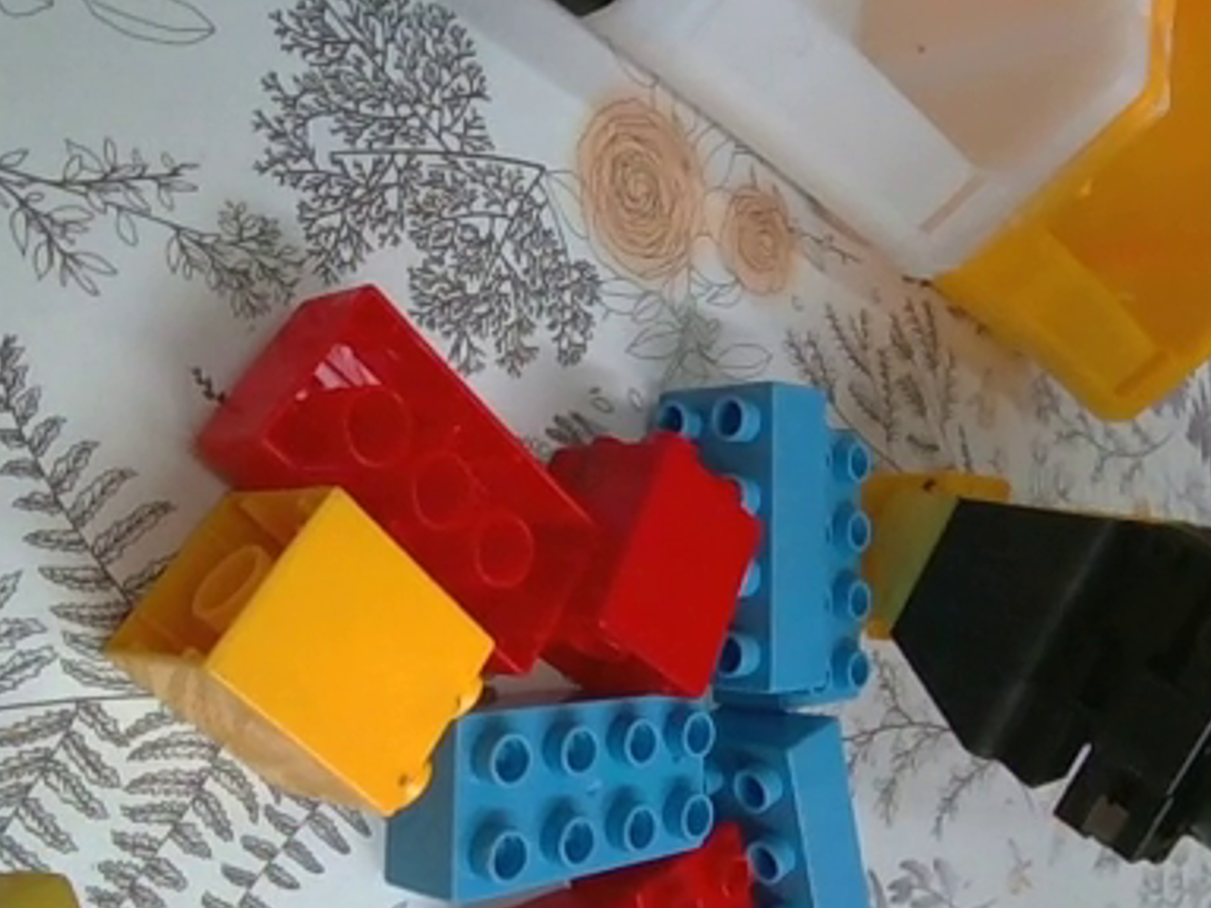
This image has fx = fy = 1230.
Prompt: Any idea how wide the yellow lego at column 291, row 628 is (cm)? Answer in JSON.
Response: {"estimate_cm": 4.8}

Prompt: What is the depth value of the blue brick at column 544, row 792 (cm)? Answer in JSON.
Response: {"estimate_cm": 21.7}

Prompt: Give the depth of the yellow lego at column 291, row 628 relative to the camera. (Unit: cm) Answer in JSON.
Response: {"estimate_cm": 16.8}

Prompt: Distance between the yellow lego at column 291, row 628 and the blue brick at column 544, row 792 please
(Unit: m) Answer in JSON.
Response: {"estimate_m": 0.067}

